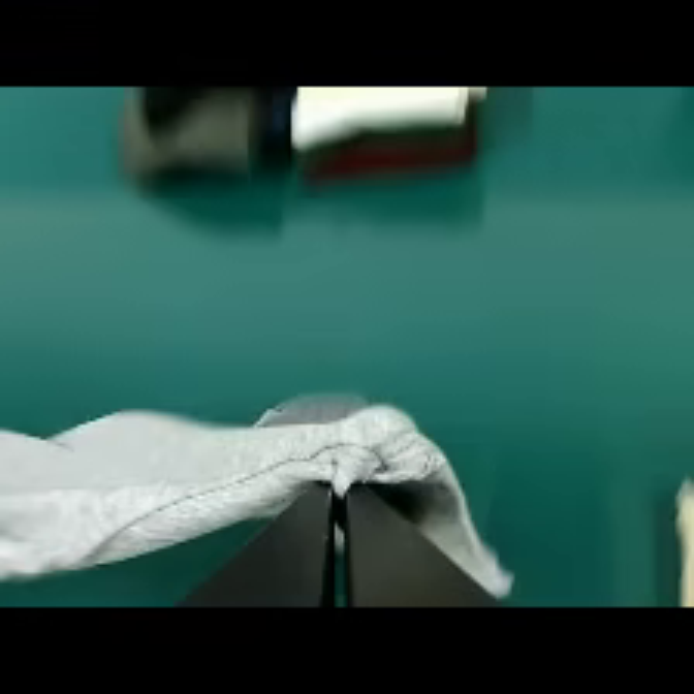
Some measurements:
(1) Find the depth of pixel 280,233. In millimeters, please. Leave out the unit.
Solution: 731
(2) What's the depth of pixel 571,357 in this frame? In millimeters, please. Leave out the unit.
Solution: 616
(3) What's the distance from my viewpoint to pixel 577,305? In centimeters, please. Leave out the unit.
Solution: 63.9
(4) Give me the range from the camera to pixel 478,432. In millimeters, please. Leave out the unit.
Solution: 598
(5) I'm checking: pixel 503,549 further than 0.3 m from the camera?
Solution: yes
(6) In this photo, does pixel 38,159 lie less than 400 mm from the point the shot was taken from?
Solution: no
